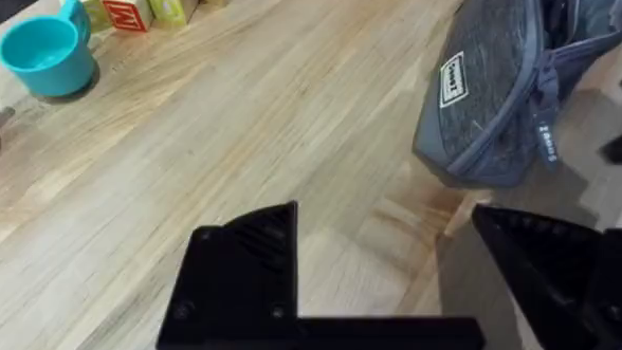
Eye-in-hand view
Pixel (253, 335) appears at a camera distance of 10.5 cm.
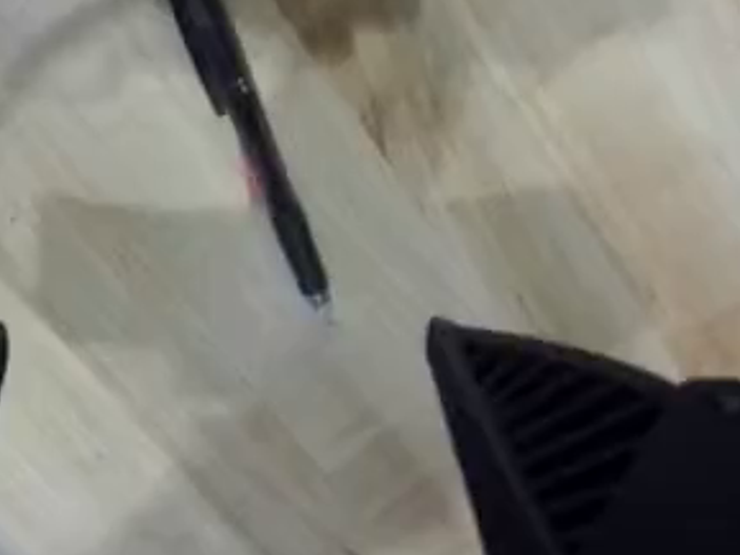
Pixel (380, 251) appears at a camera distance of 35.3 cm.
